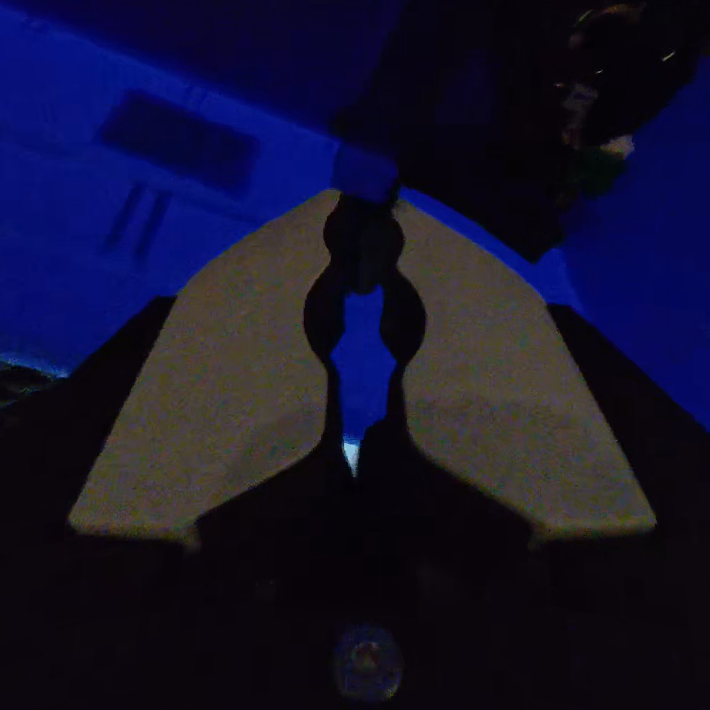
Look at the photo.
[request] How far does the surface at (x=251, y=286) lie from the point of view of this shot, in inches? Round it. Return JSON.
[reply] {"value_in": 4}
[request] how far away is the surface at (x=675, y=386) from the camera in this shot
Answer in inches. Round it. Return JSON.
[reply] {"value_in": 6}
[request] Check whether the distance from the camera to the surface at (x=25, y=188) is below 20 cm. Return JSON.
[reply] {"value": true}
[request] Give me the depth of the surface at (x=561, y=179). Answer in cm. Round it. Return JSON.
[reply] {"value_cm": 19}
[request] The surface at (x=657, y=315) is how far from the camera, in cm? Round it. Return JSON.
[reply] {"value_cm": 16}
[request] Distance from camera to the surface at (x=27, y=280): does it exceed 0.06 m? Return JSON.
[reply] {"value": true}
